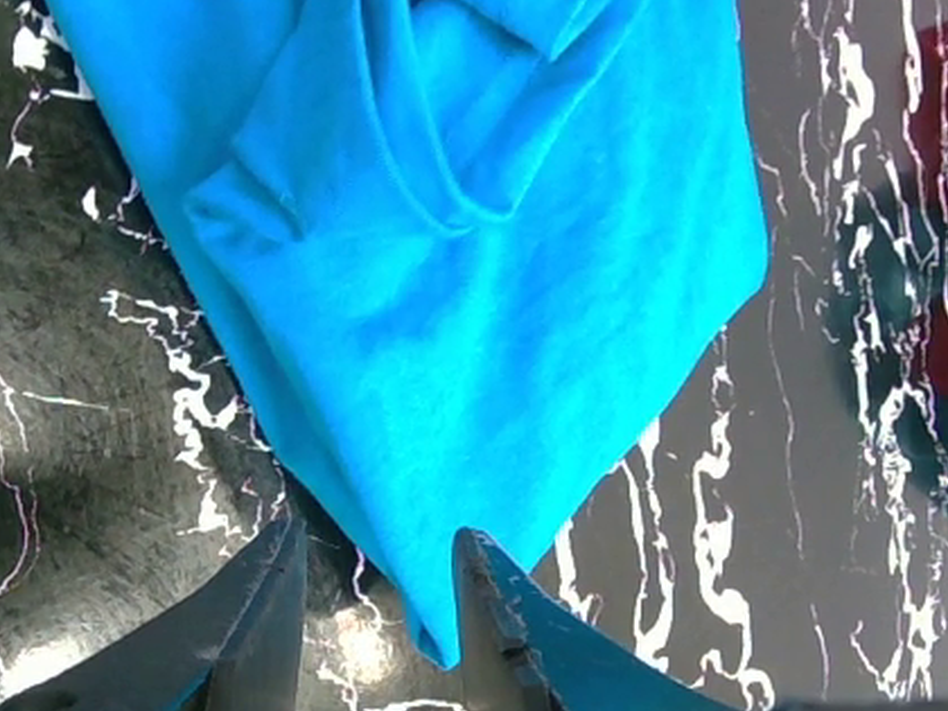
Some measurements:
jaw tips to the cloth at pixel 429,132 forward along the gripper's axis (m):
0.086
the cloth at pixel 429,132 lateral offset from the gripper axis (m; count right as positive):
0.009
